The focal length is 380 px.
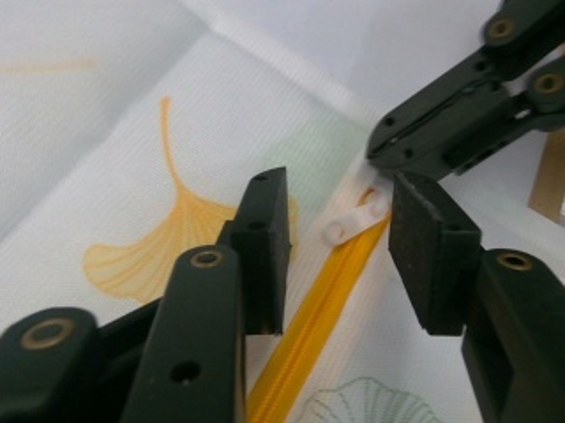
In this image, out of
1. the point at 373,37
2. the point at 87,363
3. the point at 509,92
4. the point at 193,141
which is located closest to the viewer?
the point at 87,363

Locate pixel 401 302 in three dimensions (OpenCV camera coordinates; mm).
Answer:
(36, 27, 113)

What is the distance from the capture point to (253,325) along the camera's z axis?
74mm

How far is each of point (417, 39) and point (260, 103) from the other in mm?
78

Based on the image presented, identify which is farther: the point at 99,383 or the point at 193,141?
the point at 193,141

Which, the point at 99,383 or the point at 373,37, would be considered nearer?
the point at 99,383

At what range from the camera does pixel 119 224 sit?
10.0cm

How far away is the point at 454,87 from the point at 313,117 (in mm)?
45

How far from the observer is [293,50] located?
0.134 meters

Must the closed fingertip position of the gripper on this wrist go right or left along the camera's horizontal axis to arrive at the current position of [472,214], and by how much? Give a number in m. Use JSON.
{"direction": "right", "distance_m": 0.044}

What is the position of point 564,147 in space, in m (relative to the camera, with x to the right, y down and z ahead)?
(0.128, -0.029, 0.164)

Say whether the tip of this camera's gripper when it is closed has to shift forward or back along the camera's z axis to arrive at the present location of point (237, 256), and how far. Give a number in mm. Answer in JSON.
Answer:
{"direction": "back", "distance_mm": 42}

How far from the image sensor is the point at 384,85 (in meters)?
0.139

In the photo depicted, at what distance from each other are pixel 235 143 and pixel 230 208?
0.068 ft

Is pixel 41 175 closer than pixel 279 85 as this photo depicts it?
Yes

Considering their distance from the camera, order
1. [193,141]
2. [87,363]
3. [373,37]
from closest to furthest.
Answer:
[87,363]
[193,141]
[373,37]

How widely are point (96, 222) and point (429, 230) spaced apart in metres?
0.079

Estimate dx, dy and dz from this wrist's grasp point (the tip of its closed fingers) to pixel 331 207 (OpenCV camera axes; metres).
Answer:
(-0.004, -0.003, 0.006)

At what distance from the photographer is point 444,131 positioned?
98 mm

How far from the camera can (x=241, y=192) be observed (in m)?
0.111

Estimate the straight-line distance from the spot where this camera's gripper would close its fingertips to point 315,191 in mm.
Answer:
14

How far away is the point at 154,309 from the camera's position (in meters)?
0.067

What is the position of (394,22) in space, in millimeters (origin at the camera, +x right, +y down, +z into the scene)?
(46, -78, 153)

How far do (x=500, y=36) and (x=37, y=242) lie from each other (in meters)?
0.130

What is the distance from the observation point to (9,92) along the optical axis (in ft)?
0.342

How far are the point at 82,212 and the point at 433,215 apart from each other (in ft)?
0.273

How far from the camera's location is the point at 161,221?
10.3 cm
